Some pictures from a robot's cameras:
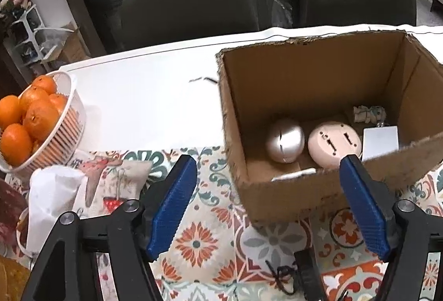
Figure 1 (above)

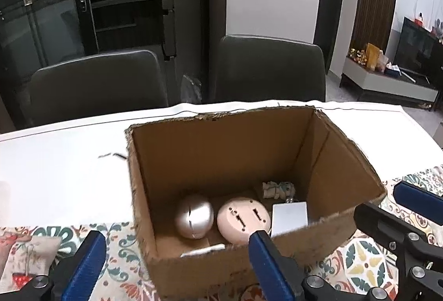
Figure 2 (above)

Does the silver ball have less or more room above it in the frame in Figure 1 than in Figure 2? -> less
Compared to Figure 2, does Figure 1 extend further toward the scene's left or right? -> left
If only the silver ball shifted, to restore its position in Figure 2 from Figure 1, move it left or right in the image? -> left
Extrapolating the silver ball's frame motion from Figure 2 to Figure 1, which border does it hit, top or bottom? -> top
